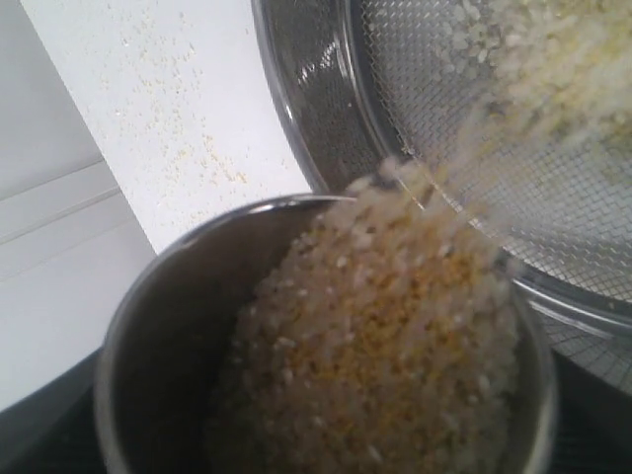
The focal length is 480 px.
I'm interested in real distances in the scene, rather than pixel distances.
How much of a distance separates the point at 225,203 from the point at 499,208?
222 mm

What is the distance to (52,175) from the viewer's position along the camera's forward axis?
2.838ft

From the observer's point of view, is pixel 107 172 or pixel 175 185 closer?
pixel 175 185

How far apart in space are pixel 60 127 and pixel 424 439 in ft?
3.151

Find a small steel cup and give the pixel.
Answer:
(162, 326)

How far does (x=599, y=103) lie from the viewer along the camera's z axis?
0.148 m

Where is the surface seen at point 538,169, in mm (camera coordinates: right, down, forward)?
(79, -16, 173)

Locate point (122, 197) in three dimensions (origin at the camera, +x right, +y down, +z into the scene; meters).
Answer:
(-0.367, -0.035, 0.934)

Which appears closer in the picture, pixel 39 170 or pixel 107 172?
pixel 39 170

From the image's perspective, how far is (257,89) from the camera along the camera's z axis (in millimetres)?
276

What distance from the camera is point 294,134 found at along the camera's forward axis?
18.6cm

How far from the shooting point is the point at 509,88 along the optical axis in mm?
165

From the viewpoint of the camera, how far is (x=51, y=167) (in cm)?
86.6

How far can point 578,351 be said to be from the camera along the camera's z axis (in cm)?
19.4

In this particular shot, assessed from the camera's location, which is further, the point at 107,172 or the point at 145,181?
the point at 107,172

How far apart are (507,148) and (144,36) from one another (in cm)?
26.8

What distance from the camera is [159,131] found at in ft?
1.283

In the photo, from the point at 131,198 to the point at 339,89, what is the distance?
37.4 centimetres
